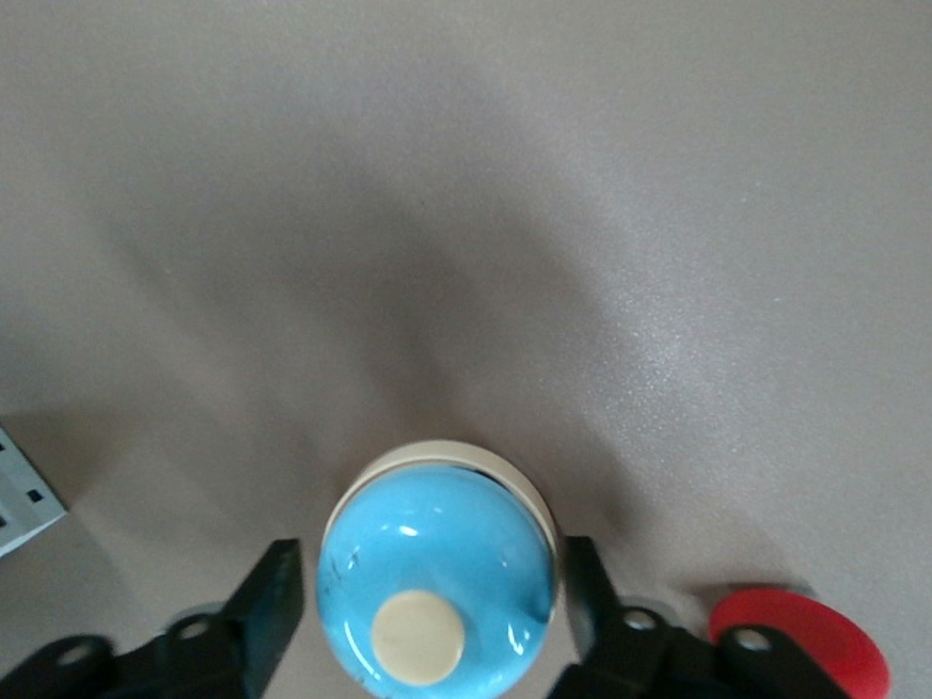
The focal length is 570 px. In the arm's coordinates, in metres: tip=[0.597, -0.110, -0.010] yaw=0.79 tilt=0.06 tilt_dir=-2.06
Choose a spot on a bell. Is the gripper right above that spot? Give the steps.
Bell: at (437, 561)
Where the gripper would land: (432, 556)
Error right in the image ≈ 0.006 m
Error up in the image ≈ 0.020 m
Image right, in the arm's axes = (cos(yaw), sin(yaw)) = (cos(0.79), sin(0.79)) = (0.704, 0.710)
Image up, in the arm's axes = (-sin(yaw), cos(yaw)) = (-0.710, 0.704)
Move = error right × image right + error up × image up = 0.006 × (0.704, 0.710) + 0.020 × (-0.710, 0.704) = (-0.010, 0.018) m
Goal = tip + move = (0.597, -0.110) + (-0.010, 0.018) = (0.587, -0.092) m
Length of the move = √((-0.010)² + 0.018²) = 0.021 m
Lined up (within 0.02 m)? 0.021 ≥ 0.02, so no
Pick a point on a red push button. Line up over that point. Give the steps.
Red push button: at (827, 637)
Where the gripper would land: (432, 556)
Error right in the image ≈ 0.097 m
Error up in the image ≈ -0.005 m
Image right, in the arm's axes = (cos(yaw), sin(yaw)) = (cos(0.79), sin(0.79)) = (0.704, 0.710)
Image up, in the arm's axes = (-sin(yaw), cos(yaw)) = (-0.710, 0.704)
Move = error right × image right + error up × image up = 0.097 × (0.704, 0.710) + (-0.005) × (-0.710, 0.704) = (0.072, 0.065) m
Goal = tip + move = (0.597, -0.110) + (0.072, 0.065) = (0.669, -0.045) m
Length of the move = √(0.072² + 0.065²) = 0.097 m
Lined up before moving (within 0.02 m)? 0.097 ≥ 0.02, so no
